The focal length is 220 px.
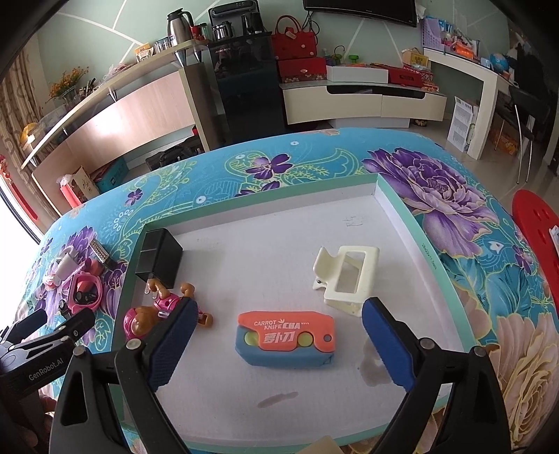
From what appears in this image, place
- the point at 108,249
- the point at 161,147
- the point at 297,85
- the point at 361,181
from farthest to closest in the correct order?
the point at 161,147 > the point at 297,85 > the point at 108,249 > the point at 361,181

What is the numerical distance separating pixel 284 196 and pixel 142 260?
0.539 feet

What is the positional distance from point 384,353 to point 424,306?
104 mm

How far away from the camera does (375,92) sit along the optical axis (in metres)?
1.03

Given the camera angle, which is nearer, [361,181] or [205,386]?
[205,386]

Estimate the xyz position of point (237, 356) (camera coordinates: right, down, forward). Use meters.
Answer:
(-0.033, 0.092, 0.150)

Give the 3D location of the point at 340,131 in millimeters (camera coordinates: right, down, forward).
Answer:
(113, -198, 342)

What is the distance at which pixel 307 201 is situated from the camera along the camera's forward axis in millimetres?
239

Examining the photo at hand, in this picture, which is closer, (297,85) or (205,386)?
(205,386)

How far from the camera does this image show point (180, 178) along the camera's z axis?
32.2cm

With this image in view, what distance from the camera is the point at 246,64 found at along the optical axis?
812 millimetres

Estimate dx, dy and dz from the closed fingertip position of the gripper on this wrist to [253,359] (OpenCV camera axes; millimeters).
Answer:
(-19, 47, 3)

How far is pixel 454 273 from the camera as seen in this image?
0.16 meters

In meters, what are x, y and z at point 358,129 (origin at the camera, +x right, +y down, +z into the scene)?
(0.150, -0.209, 0.344)

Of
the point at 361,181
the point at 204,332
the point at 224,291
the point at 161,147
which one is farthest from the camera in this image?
the point at 161,147

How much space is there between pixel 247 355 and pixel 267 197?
0.525ft

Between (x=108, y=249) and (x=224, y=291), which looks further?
(x=108, y=249)

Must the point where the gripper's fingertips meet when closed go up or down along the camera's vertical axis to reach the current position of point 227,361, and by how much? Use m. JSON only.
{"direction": "down", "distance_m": 0.061}

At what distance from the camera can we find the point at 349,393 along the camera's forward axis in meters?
0.12

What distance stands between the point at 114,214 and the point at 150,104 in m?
1.18

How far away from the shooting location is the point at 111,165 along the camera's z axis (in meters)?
1.22

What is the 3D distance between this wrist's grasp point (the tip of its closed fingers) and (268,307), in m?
0.05

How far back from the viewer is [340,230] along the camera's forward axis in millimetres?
214

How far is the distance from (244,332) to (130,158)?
1.90m

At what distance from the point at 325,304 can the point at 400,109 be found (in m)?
1.57

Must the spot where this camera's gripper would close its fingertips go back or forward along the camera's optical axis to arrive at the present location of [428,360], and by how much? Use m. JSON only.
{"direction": "back", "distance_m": 0.075}

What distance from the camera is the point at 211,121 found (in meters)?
1.02
